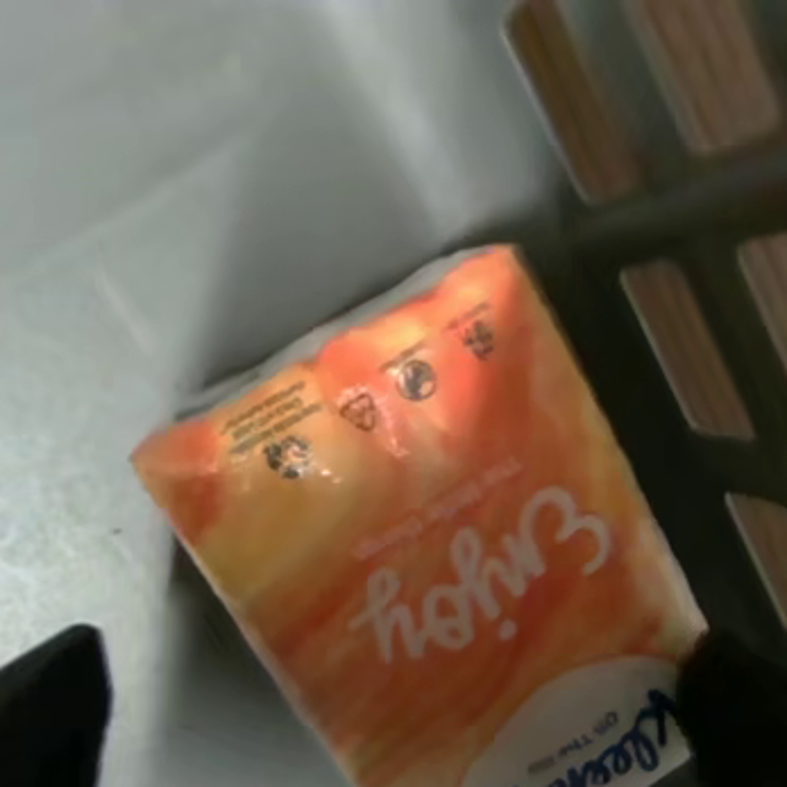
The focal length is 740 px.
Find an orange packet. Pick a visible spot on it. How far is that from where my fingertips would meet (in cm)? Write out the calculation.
Where the fingertips would meet: at (383, 670), depth ≈ 9.5 cm
Orange packet: at (398, 497), depth ≈ 8.5 cm
Ahead = object depth - fingertip depth = 8.5 - 9.5 = -1.0 cm
Right of the fingertips ≈ 0.2 cm
Down from the fingertips ≈ -2.4 cm
Distance = √(ahead² + right² + down²) = √((-1.0)² + 0.2² + (-2.4)²) = 2.6 cm
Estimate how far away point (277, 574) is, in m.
0.085
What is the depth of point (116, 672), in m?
0.113
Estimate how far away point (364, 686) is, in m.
0.088
